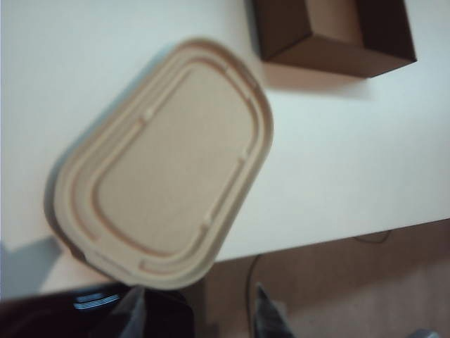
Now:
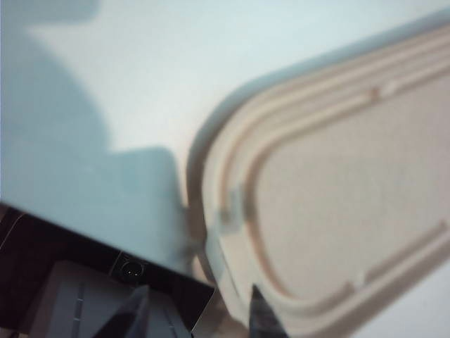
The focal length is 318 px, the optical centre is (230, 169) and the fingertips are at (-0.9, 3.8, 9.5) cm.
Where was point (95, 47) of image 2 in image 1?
out of view
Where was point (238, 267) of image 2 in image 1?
[122, 258]
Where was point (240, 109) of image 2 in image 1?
[58, 175]
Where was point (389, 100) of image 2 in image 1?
[152, 120]
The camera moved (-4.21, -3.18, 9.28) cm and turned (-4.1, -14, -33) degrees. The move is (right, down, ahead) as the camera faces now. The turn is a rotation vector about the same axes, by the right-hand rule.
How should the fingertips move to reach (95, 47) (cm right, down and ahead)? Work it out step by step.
In image 1: out of view, so can't triangulate
Estimated depth ≈ 11.1 cm
Right of the camera = (x − centre x) × depth / focal length = (95 − 230) × 11.1 / 318 = -4.7 cm
Down from the camera = (y − centre y) × depth / focal length = (47 − 169) × 11.1 / 318 = -4.3 cm
From the fingertips = (right, down, depth) − fingertips = (-4.7, -4.3, 11.1) − (-0.9, 3.8, 9.5) = (-3.8, -8.1, 1.6) cm
Between the fingers? no
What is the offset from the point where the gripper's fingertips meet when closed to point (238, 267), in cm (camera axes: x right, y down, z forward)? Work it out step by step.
In image 1: (122, 258)
Lens distortion: small
With the camera's turn undone = (122, 258) rotated by (4.1, 14, 33) degrees = (178, 184)
Disparity in y = 184 − 267 = -83 px
Pixels from centre = 184 − 169 = 15 px
Depth = (focal length × move down − pixels from centre × move ahead) / disparity = (318 × (-3.18) − 15 × 9.28) / (-83) = (-1011.24 − 139.2) / (-83) = -1150.44 / (-83) = 13.9 cm
Right of the camera = (x − centre x) × depth / focal length = (238 − 230) × 13.9 / 318 = 0.3 cm
Down from the camera = (y − centre y) × depth / focal length = (267 − 169) × 13.9 / 318 = 4.3 cm
From the fingertips = (right, down, depth) − fingertips = (0.3, 4.3, 13.9) − (-0.9, 3.8, 9.5) = (1.2, 0.5, 4.4) cm
Between the fingers? no
